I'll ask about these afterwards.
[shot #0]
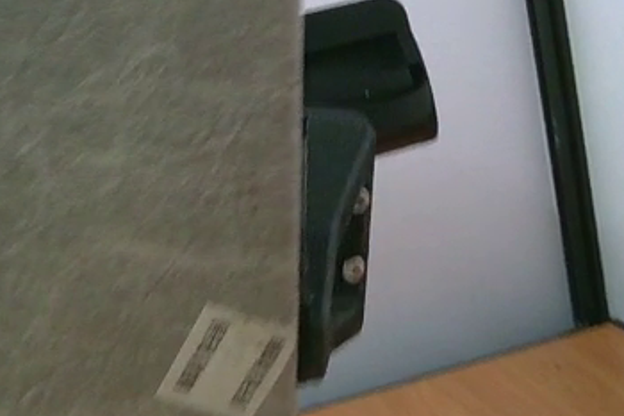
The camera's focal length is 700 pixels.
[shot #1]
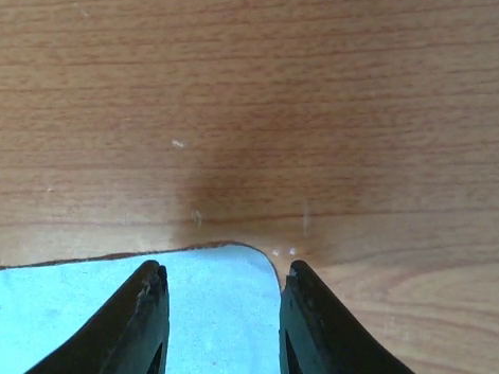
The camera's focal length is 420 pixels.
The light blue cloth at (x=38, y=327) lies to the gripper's left.
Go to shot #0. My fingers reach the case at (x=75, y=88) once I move 3.4 centimetres left, 3.1 centimetres up and 1.9 centimetres forward.
